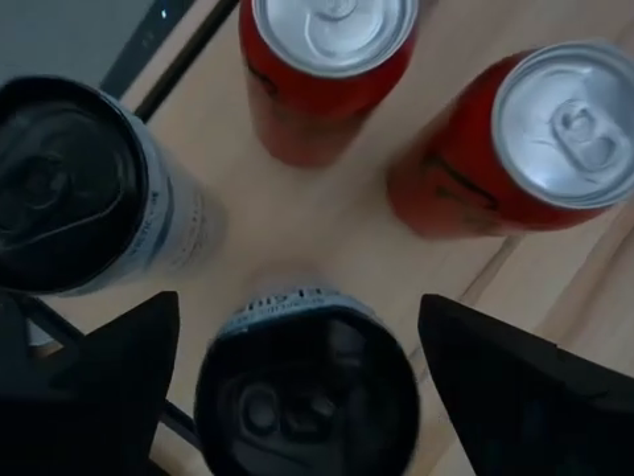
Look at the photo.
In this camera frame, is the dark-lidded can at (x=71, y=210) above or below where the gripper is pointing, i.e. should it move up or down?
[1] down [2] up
2
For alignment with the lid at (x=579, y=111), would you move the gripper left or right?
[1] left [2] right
2
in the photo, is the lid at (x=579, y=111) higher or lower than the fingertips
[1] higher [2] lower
1
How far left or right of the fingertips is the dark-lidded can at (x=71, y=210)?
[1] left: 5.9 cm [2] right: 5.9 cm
1
